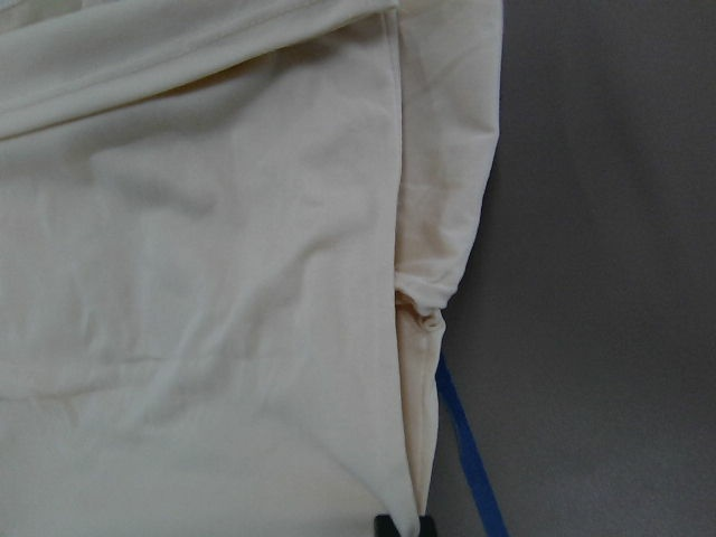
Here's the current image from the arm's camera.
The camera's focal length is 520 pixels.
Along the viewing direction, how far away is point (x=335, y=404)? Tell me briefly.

Maybe 0.205 m.

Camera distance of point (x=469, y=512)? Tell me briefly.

0.254 m, roughly.

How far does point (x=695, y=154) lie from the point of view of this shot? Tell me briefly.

Roughly 0.224 m.

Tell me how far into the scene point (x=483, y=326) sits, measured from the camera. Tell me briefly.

Estimated at 0.243 m.

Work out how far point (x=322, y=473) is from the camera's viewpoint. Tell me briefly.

Roughly 0.203 m.

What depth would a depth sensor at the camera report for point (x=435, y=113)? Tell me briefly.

0.226 m.

